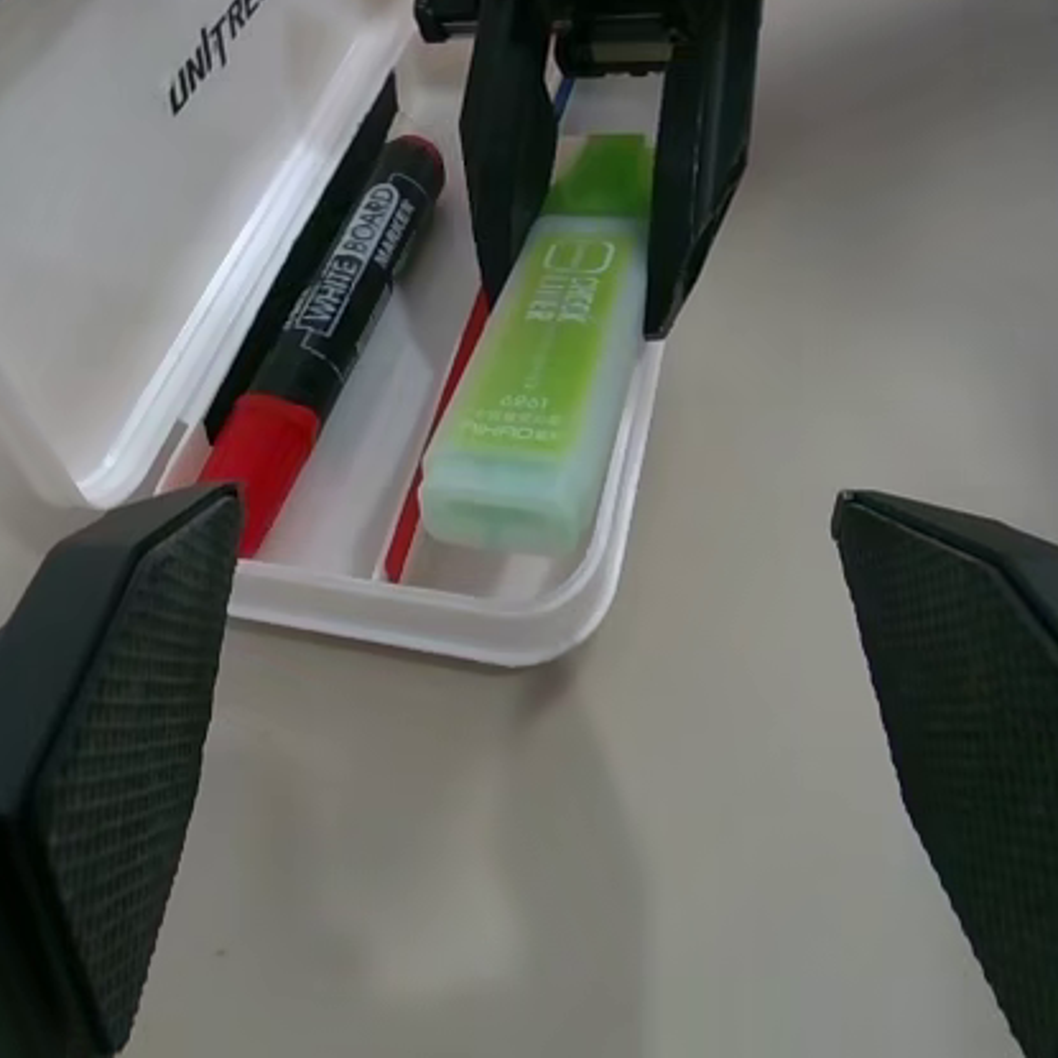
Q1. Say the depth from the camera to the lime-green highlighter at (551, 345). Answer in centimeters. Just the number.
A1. 16.2

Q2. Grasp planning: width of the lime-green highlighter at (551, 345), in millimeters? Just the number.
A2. 25

